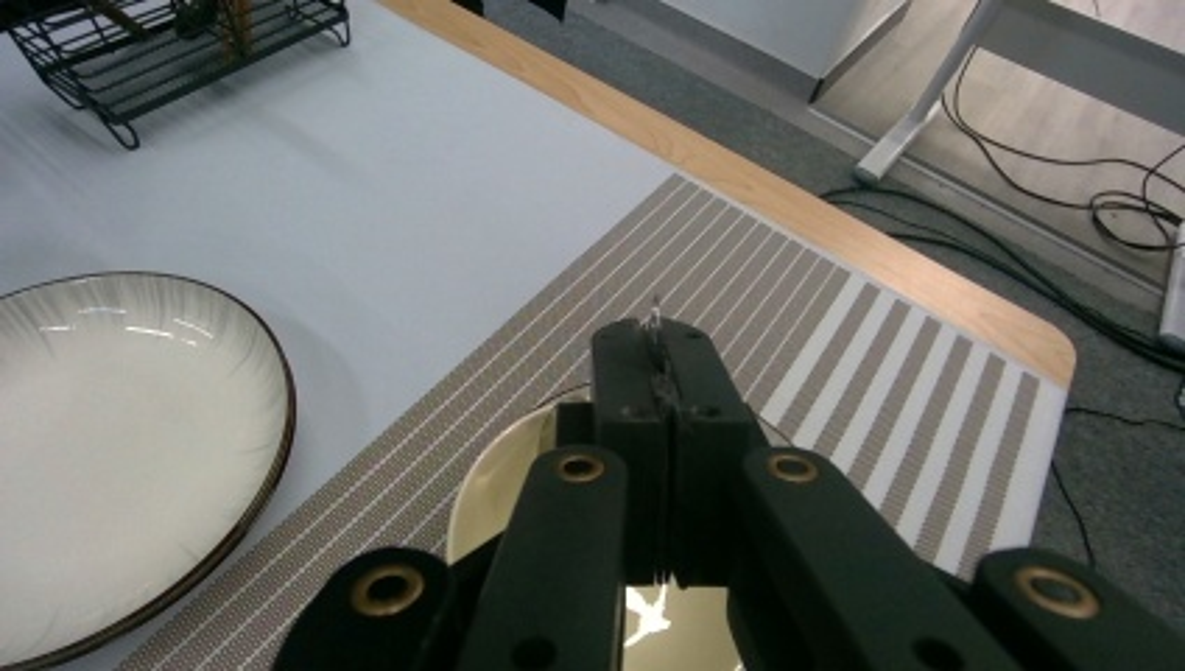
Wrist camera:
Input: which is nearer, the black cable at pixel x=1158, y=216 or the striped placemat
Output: striped placemat
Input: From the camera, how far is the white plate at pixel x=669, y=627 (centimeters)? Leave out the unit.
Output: 26.7
